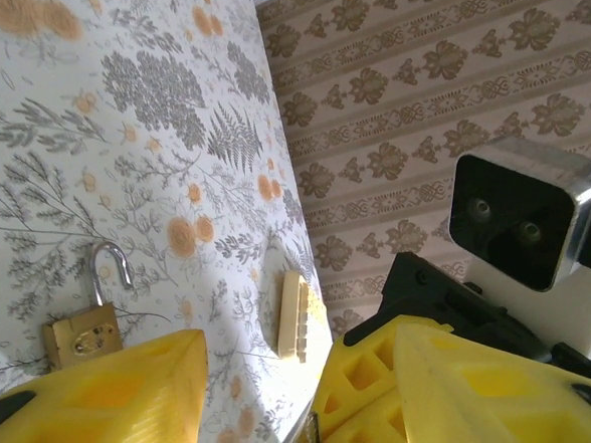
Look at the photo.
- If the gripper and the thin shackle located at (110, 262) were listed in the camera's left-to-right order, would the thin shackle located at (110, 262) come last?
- no
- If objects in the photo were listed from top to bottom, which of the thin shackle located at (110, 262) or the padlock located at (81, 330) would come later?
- the padlock
